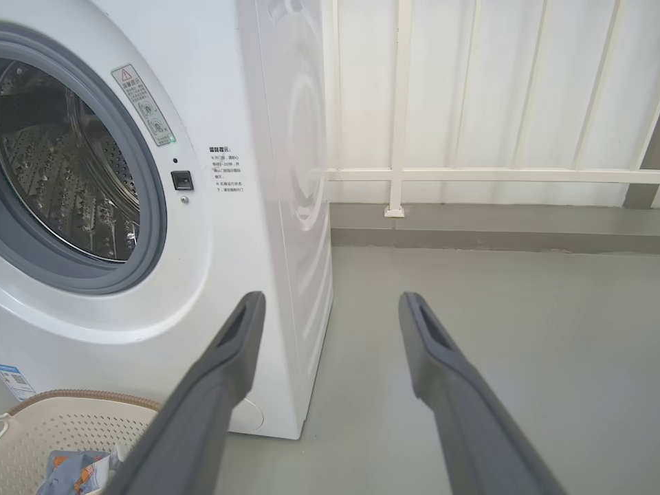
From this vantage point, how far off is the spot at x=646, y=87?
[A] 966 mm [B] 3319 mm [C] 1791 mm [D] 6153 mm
[A] 966 mm
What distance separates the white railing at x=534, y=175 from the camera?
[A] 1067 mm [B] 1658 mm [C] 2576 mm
[A] 1067 mm
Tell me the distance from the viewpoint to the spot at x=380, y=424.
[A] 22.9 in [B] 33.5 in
[A] 22.9 in
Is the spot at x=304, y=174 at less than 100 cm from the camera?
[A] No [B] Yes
[B] Yes
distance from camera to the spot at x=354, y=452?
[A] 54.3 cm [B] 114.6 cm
[A] 54.3 cm
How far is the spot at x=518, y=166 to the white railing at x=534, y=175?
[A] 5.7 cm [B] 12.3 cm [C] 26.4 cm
[A] 5.7 cm
